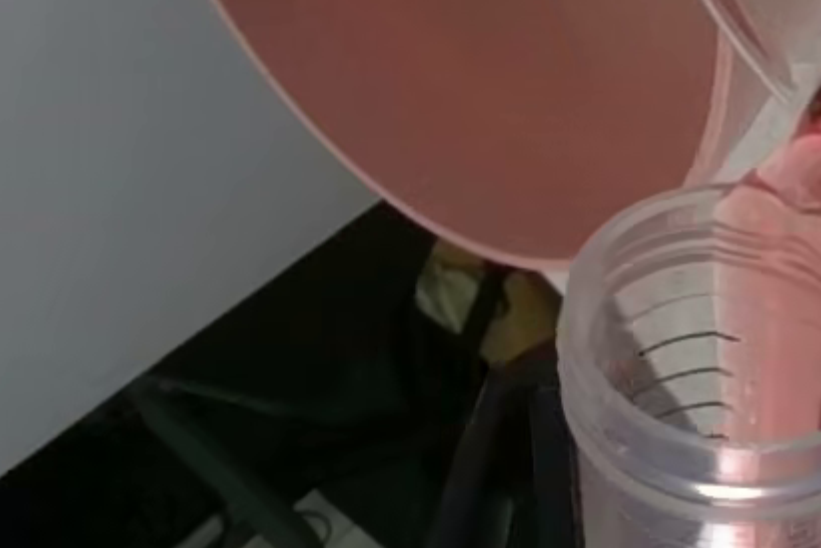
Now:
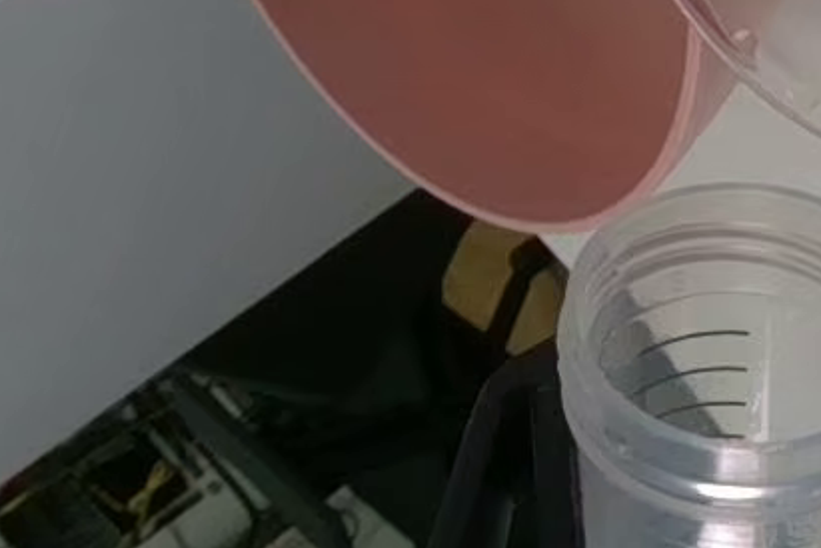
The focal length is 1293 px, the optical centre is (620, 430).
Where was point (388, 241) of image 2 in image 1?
[353, 253]
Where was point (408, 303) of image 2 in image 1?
[379, 314]
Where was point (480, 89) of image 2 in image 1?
[473, 108]
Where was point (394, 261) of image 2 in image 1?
[361, 274]
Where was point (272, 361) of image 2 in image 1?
[240, 370]
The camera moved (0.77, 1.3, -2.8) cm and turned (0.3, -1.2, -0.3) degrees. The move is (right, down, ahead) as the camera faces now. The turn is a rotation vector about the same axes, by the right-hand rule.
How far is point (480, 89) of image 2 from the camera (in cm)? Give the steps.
Same point in image 1: (473, 108)
Lens distortion: small
With the camera's turn undone = (473, 108) rotated by (-0.3, 1.2, 0.3) degrees = (502, 115)
Shift in y = 115 - 89 = 26 px
Pixels from centre = 115 - 430 = -315 px
Depth = (focal length · move down - pixels from centre · move ahead) / shift = (1293 · 1.3 - (-315) · (-2.8)) / 26 = (1680.9 - 882) / 26 = 798.9 / 26 = 30.7 cm
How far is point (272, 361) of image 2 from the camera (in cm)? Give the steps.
Same point in image 1: (240, 370)
Lens distortion: small
With the camera's turn undone = (240, 370) rotated by (-0.3, 1.2, 0.3) degrees = (270, 375)
Shift in y = 375 - 361 = 14 px
Pixels from centre = 375 - 430 = -55 px
Depth = (focal length · move down - pixels from centre · move ahead) / shift = (1293 · 1.3 - (-55) · (-2.8)) / 14 = (1680.9 - 154) / 14 = 1526.9 / 14 = 109.1 cm
